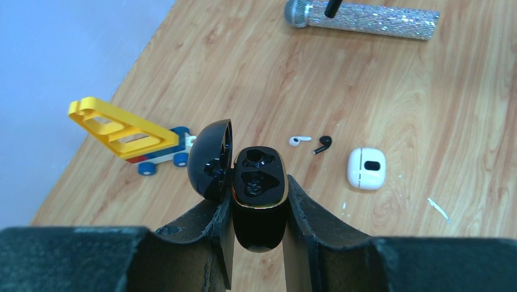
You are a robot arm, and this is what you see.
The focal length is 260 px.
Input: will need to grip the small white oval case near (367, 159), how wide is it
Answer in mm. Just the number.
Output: 44
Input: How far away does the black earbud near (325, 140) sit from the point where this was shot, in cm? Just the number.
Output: 36.6
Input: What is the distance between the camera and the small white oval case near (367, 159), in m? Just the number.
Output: 0.326
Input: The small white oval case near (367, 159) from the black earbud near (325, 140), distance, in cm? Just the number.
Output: 6.3
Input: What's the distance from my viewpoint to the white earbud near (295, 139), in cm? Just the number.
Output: 38.5
